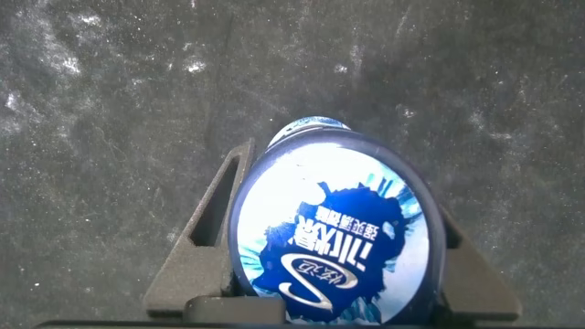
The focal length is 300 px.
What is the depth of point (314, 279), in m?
0.066
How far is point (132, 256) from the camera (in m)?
0.159
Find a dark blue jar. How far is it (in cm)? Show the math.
Pixel: (338, 234)
Edges: (231, 219), (442, 222)
Size in the image = sqrt((442 - 231)**2 + (222 - 219)**2) = 211 px
Actual size ~ 4.6 cm
Distance from the camera = focal length * actual size / size in the image = 300 * 4.6 / 211 = 6.5 cm
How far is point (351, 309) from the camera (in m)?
0.067
